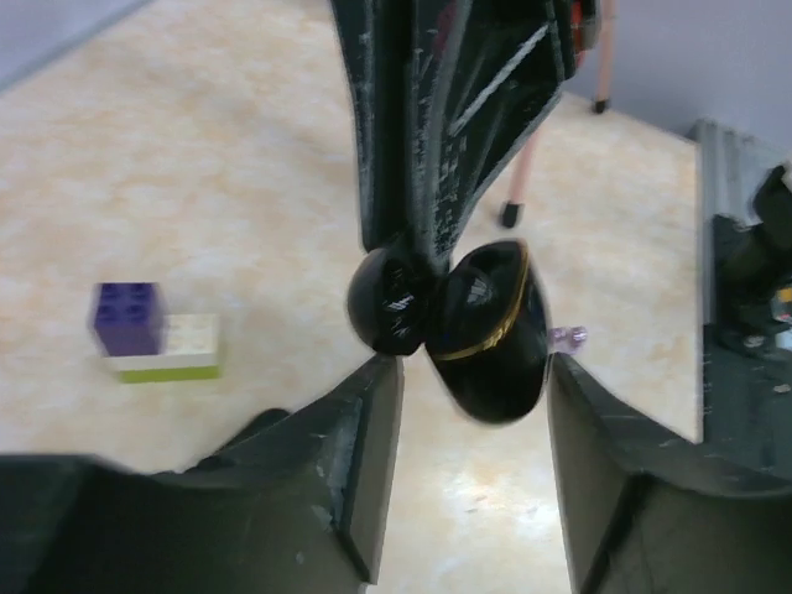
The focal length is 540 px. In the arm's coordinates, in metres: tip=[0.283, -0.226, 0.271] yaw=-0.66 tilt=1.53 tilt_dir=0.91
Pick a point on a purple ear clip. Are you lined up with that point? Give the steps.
Purple ear clip: at (568, 337)
Going straight down, the gripper lands at: (470, 366)
Error right in the picture ~ 0.142 m
Error up in the picture ~ 0.195 m
Picture right, in the arm's axes = (cos(yaw), sin(yaw)) = (cos(-0.66), sin(-0.66)) = (0.790, -0.613)
Picture up, in the arm's axes = (-sin(yaw), cos(yaw)) = (0.613, 0.790)
Move = error right * picture right + error up * picture up = 0.142 * (0.790, -0.613) + 0.195 * (0.613, 0.790) = (0.232, 0.067) m
Target = tip + move = (0.283, -0.226) + (0.232, 0.067) = (0.515, -0.159) m
Distance to move = sqrt(0.232**2 + 0.067**2) = 0.241 m
Lined up (within 0.02 m)? 0.241 >= 0.02, so no
